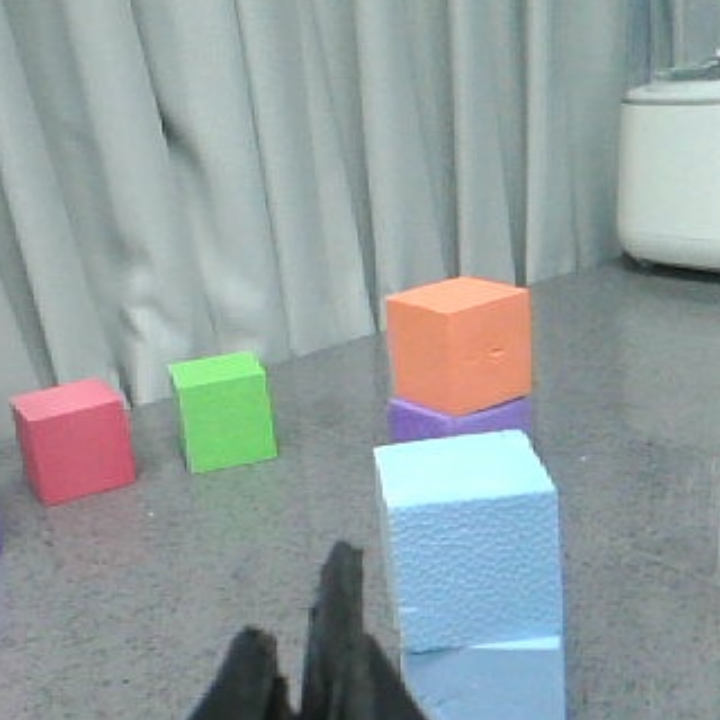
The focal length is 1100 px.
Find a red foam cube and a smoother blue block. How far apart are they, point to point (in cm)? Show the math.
Red foam cube: pixel (73, 426), depth ≈ 70.7 cm
Smoother blue block: pixel (491, 700), depth ≈ 41.2 cm
Gap in the image plane ≈ 24.8 cm
Depth gap = 70.7 − 41.2 = 29.5 cm
Total distance = √(gap in the image plane² + depth gap²) = √(24.8² + 29.5²) = 38.5 cm
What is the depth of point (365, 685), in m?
0.105
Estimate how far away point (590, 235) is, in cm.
116.7
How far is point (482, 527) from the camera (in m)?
0.388
